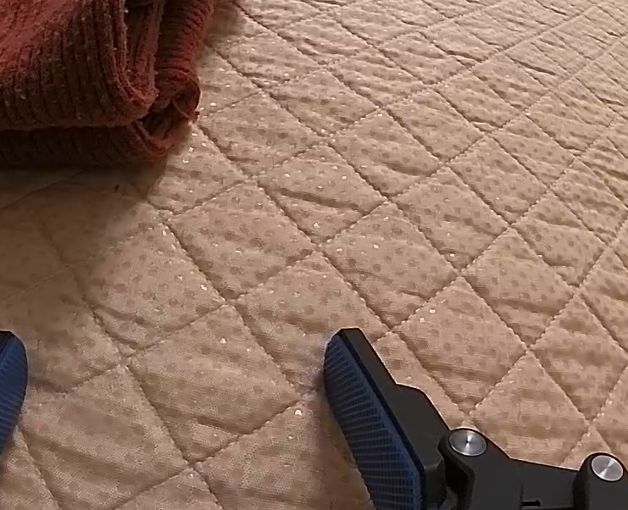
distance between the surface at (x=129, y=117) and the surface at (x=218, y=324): 5 centimetres.
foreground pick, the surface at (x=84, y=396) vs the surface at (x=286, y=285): The surface at (x=84, y=396).
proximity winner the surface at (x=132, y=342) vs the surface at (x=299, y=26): The surface at (x=132, y=342).
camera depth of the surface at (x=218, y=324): 12 centimetres.
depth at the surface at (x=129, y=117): 11 centimetres.
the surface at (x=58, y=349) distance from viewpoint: 11 centimetres.
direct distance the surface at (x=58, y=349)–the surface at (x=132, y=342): 2 centimetres.
